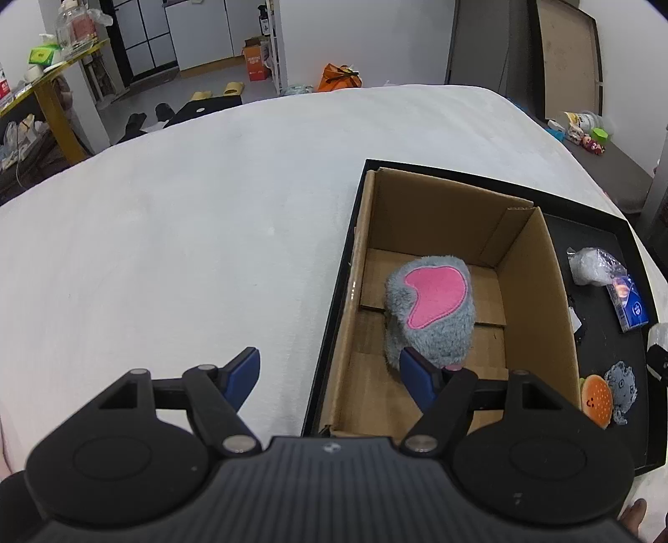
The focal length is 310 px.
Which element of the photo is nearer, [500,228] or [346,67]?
[500,228]

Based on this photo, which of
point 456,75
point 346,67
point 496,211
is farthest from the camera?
point 456,75

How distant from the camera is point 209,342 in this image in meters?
0.265

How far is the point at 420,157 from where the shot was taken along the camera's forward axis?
0.414 m

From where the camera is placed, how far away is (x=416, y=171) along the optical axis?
35.2 cm

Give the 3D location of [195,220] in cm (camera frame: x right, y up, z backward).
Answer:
(-16.2, 7.1, -35.9)

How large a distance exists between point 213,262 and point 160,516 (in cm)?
30.4

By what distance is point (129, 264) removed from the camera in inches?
12.78

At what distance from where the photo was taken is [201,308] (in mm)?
287

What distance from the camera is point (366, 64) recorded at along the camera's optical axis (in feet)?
4.149

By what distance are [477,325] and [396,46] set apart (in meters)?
1.546

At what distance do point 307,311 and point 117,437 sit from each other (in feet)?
0.756

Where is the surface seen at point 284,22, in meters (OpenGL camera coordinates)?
(-0.187, 1.140, -1.033)

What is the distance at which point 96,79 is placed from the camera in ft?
5.848

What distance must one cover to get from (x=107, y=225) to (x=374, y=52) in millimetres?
1444

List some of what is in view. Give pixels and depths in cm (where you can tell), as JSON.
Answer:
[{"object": "white covered table", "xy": [167, 251], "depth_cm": 33.3}, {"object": "black tray", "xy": [604, 217]}, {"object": "cardboard box", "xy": [539, 293], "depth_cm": 19.7}]

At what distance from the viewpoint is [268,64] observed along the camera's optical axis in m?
1.580

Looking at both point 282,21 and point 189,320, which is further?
point 282,21
